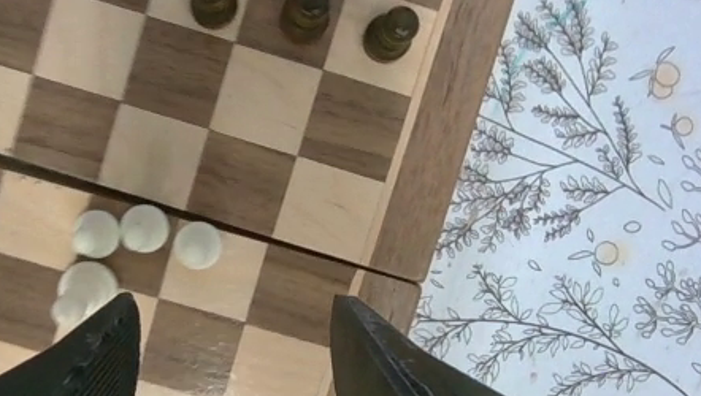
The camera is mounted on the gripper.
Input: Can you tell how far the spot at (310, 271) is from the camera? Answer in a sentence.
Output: Measured from the camera, the spot at (310, 271) is 9.2 inches away.
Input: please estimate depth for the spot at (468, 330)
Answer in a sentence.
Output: The distance between the lens and the spot at (468, 330) is 10.7 inches.
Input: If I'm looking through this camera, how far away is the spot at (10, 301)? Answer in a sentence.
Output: The distance from the camera to the spot at (10, 301) is 8.6 inches.
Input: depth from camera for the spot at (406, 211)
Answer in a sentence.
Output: In this image, the depth of the spot at (406, 211) is roughly 9.4 inches.
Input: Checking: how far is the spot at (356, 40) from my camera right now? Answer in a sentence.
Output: The scene depth at the spot at (356, 40) is 9.2 inches.
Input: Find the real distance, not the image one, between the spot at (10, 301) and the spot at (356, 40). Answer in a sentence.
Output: Between the spot at (10, 301) and the spot at (356, 40), the distance is 5.8 inches.
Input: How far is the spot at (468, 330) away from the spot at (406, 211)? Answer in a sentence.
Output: As the crow flies, the spot at (468, 330) to the spot at (406, 211) is 2.5 inches.
